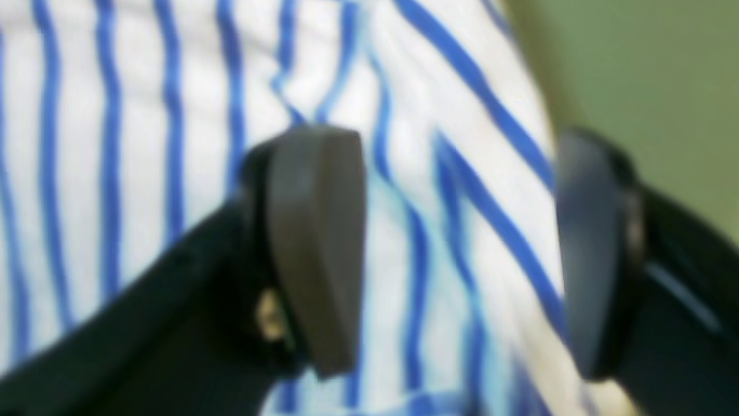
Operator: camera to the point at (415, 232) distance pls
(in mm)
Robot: 173
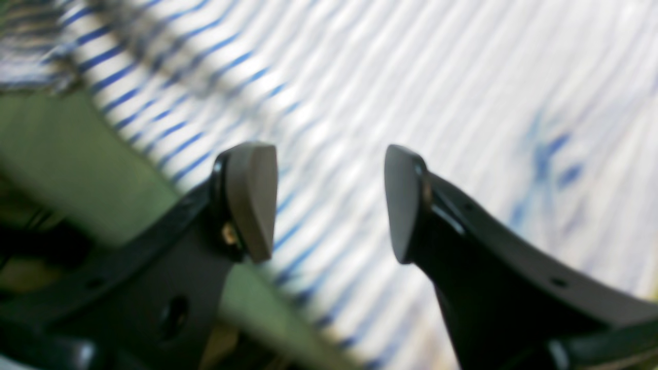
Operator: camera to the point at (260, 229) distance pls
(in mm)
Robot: 90
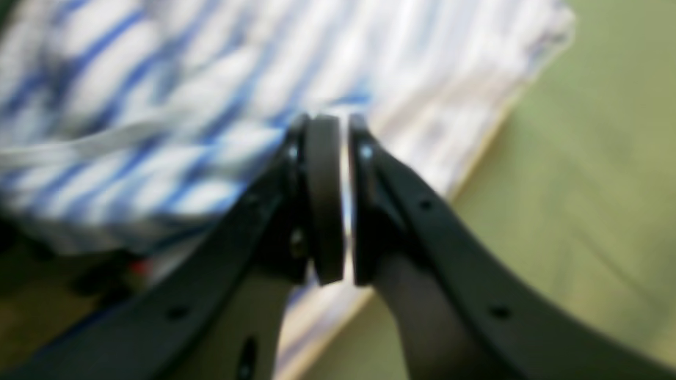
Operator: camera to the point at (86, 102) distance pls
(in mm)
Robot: 153
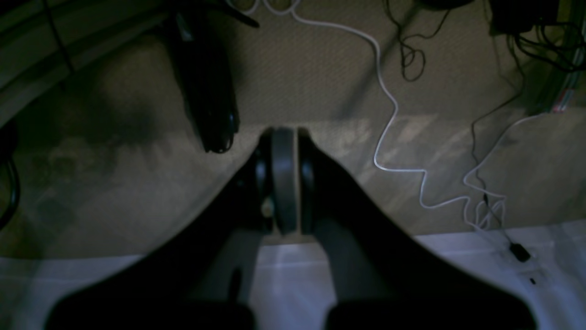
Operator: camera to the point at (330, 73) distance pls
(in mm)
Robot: 240
